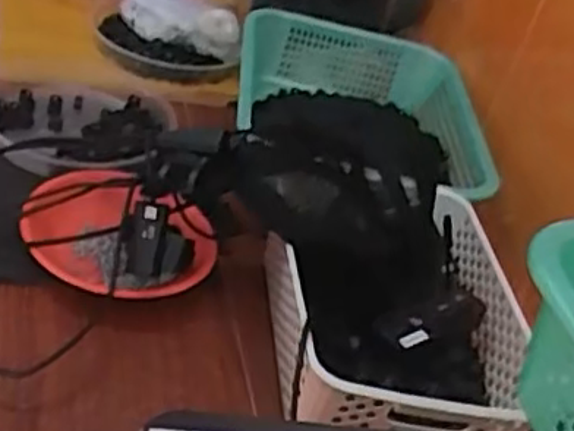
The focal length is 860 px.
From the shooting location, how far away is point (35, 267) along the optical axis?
2.612 ft

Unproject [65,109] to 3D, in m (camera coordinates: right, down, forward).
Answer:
(-0.279, -0.135, 1.062)

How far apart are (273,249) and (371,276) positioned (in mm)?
111

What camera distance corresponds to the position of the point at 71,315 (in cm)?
77.8

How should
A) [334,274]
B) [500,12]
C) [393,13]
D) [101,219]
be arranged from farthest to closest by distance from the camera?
[393,13]
[500,12]
[101,219]
[334,274]

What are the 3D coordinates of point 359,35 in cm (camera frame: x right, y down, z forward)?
(10.0, -25.6, 126.9)

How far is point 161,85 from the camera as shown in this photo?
1161 mm

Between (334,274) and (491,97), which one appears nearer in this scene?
(334,274)

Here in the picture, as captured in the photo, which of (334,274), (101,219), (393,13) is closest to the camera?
(334,274)

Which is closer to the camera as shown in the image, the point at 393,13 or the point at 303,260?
the point at 303,260

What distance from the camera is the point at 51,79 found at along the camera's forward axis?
43.34 inches

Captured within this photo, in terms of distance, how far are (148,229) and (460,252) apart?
0.32m

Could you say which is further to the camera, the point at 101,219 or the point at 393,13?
the point at 393,13

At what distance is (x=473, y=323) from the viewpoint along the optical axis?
804mm

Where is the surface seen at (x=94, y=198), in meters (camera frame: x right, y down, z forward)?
(-0.198, -0.018, 0.873)

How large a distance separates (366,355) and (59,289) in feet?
0.95

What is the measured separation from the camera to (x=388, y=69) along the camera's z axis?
1292 millimetres

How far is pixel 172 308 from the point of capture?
812 millimetres

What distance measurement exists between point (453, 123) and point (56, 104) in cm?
55.7

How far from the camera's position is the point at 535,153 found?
1225 mm

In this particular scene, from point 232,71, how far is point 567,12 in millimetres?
426

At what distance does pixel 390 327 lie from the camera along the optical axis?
772 mm

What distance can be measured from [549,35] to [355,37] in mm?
258
